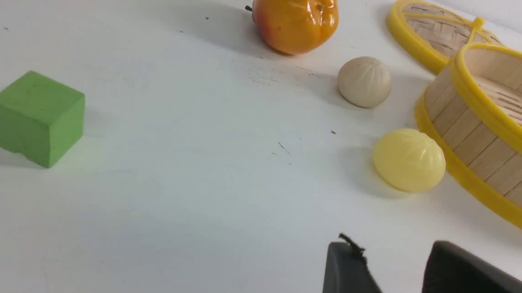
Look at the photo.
[INFO] the pale yellow bun @ [409, 159] width (real): 5 centimeters
[INFO] the pale yellow bun @ [409, 159]/the green cube closer to camera: the green cube
[INFO] camera-to-off-white pleated bun @ [365, 82] distance: 38 centimeters
